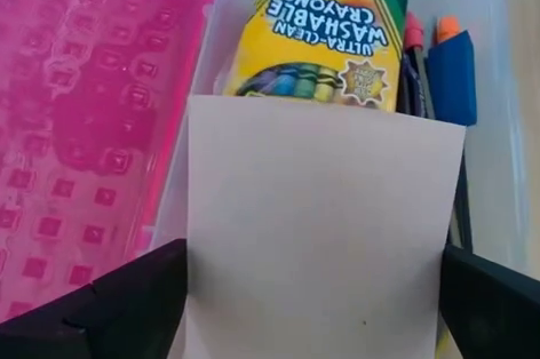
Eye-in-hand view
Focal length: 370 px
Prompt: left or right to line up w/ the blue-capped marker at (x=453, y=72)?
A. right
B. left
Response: A

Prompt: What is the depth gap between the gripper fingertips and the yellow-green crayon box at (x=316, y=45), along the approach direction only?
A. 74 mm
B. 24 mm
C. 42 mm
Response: A

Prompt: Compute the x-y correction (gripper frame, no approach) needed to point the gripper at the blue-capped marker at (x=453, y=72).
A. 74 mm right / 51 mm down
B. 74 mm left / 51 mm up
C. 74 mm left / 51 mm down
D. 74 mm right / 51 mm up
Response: D

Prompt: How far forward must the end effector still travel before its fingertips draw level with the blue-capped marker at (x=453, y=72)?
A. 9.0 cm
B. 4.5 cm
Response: A

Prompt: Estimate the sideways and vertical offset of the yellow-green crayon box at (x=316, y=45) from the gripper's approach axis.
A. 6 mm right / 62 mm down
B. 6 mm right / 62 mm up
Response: B

